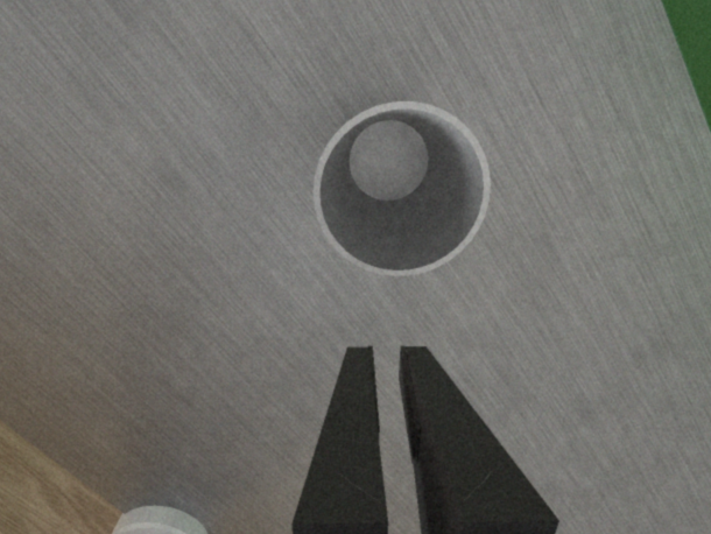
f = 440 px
the point at (104, 358) depth from viewpoint:
346 millimeters.
lens-to-cup @ (401, 188) distance:
289 millimeters.
the point at (516, 100) depth:
271 millimeters.
distance from camera to the point at (476, 356):
344 millimeters.
